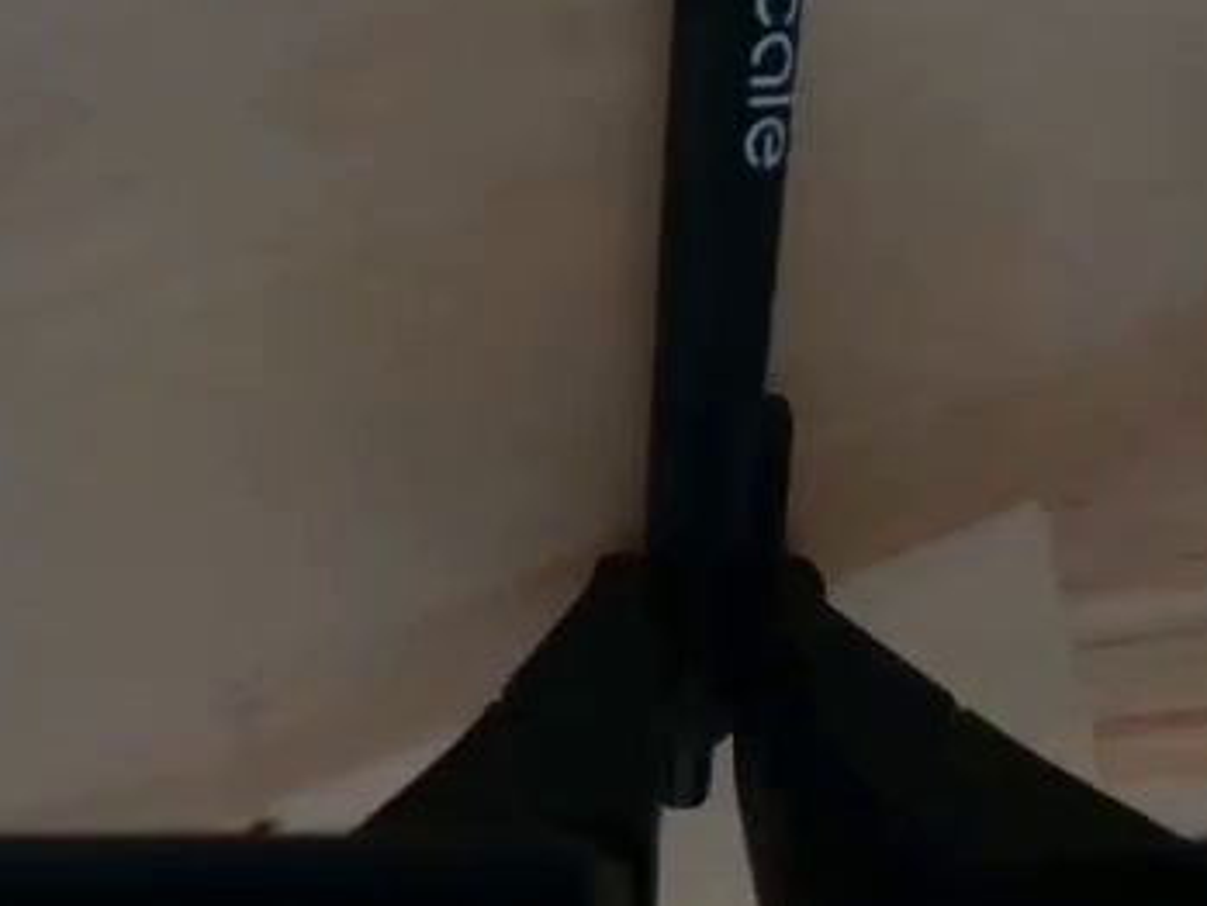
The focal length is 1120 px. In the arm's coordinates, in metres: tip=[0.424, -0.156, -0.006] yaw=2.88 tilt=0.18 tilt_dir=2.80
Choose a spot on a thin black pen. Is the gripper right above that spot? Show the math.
Thin black pen: at (731, 209)
Going straight down, the gripper lands at: (699, 608)
Offset right in the picture ≈ -0.001 m
Offset up in the picture ≈ 0.041 m
Picture right, in the arm's axes = (cos(yaw), sin(yaw)) = (cos(2.88), sin(2.88)) = (-0.966, 0.259)
Picture up, in the arm's axes = (-sin(yaw), cos(yaw)) = (-0.259, -0.966)
Move = offset right × picture right + offset up × picture up = -0.001 × (-0.966, 0.259) + 0.041 × (-0.259, -0.966) = (-0.010, -0.040) m
New position = tip + move = (0.424, -0.156) + (-0.010, -0.040) = (0.414, -0.196) m
Distance to move = √((-0.010)² + (-0.040)²) = 0.041 m
Lined up (within 0.02 m)? 0.041 ≥ 0.02, so no
